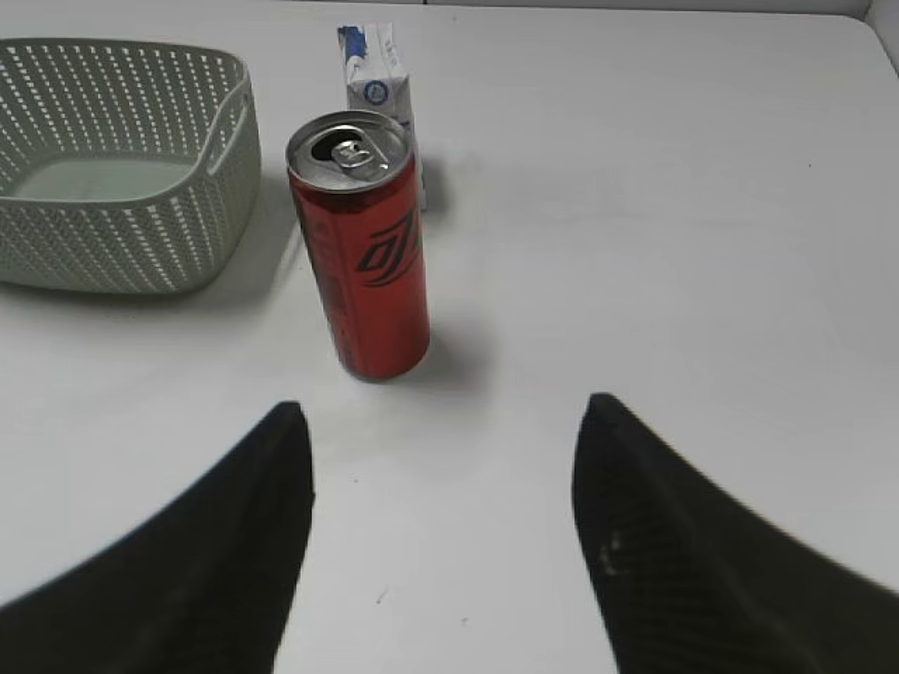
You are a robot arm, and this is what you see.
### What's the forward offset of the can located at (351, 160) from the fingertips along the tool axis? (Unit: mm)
186 millimetres.

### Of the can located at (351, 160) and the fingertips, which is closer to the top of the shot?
The can located at (351, 160).

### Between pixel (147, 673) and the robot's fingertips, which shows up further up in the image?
The robot's fingertips.

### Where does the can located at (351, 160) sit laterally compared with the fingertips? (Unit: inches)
Left 1.4 inches.

